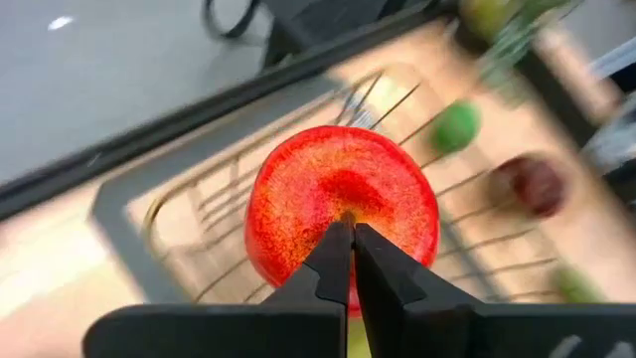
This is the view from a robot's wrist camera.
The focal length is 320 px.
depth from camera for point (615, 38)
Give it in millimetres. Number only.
2271
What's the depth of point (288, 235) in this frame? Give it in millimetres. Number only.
115
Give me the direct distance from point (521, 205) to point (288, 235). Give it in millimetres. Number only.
337
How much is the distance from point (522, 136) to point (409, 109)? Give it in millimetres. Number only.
185
